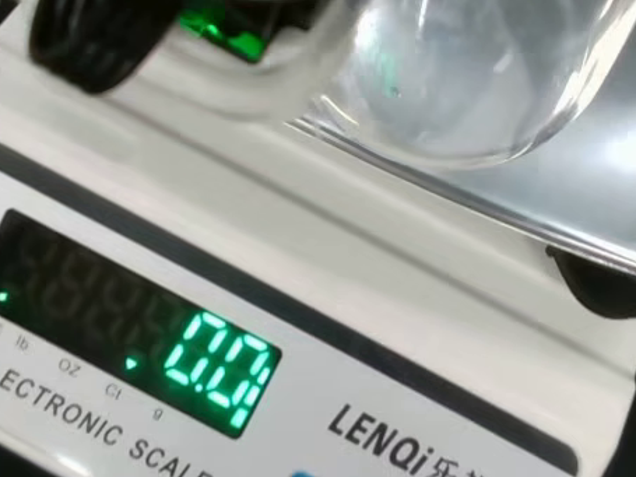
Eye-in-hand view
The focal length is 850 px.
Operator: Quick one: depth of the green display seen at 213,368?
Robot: 20.5 cm
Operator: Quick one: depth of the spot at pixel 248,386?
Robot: 20.5 cm
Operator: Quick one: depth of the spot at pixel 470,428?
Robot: 20.6 cm
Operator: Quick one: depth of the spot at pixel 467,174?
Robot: 20.9 cm
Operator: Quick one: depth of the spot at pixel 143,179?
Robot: 21.6 cm
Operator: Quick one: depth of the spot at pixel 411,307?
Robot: 21.3 cm
